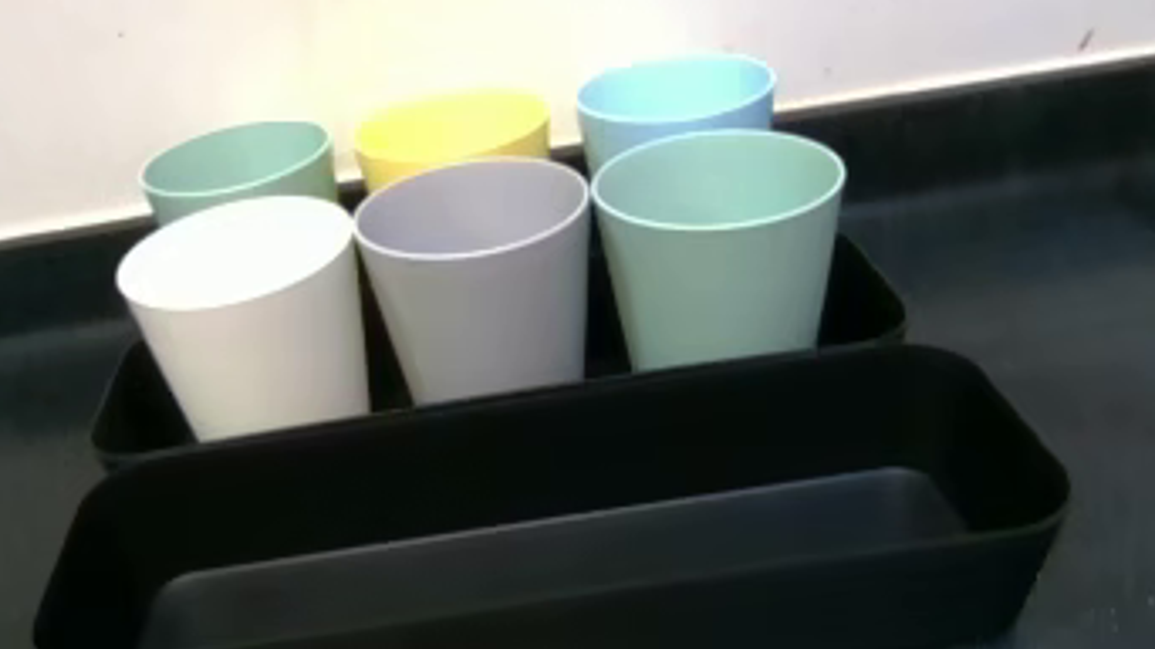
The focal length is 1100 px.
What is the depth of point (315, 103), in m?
0.596
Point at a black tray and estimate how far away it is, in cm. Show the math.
Location: (427, 627)
Edge pixels: (38, 616), (1064, 473)
Span in pixels = √((1064 - 38)² + (616 - 473)²) = 1036 px
Real span ≈ 31.0 cm
Distance = focal length × real span / span in pixels = 1100 × 31.0 / 1036 = 32.9 cm
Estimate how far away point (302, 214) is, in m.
0.432
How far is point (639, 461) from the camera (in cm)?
39.1
